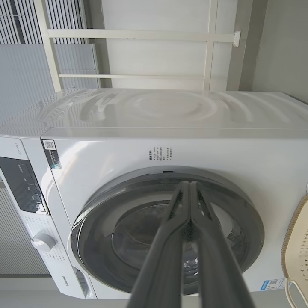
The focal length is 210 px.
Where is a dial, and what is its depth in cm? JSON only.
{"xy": [42, 242], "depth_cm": 50.2}
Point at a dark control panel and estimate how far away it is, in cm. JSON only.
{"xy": [22, 183], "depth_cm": 43.8}
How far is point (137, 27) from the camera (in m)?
1.03
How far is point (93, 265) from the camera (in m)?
0.49
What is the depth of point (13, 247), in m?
1.73
